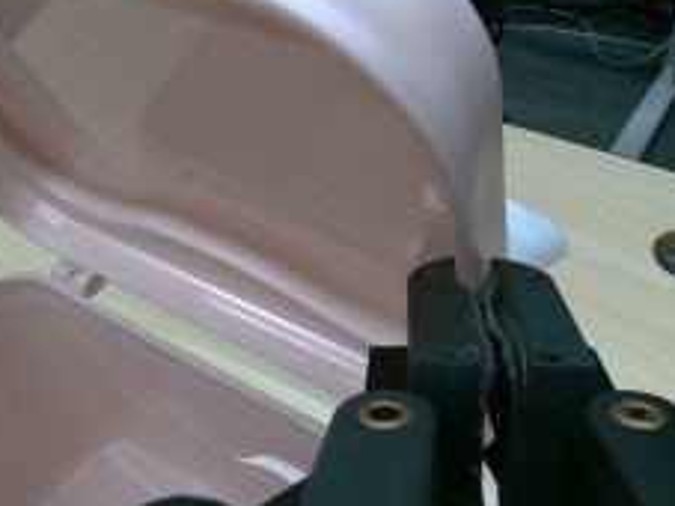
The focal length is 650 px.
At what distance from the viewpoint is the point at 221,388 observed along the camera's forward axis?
229 millimetres

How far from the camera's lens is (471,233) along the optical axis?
3.74 inches

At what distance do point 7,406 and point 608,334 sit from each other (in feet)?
1.028

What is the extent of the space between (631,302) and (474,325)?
0.340 meters

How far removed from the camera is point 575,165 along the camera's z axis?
48.3cm

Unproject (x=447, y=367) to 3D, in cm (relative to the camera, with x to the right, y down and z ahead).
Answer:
(1.3, 1.4, 7.6)

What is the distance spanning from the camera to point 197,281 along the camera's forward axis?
0.747 feet

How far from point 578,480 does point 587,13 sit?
2.185 metres

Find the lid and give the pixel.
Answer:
[239,108]

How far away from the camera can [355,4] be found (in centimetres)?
8.2

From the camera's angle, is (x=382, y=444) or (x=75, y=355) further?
(x=75, y=355)

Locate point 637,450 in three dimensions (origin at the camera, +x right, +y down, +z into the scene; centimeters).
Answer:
(2.9, 1.9, 5.9)

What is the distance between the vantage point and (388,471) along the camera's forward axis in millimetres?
60

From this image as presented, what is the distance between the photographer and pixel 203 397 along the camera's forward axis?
24.9cm

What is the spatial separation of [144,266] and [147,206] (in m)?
0.021

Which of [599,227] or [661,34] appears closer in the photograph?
[599,227]

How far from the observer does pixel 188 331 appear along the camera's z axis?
1.332 ft

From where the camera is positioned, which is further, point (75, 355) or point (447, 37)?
point (75, 355)
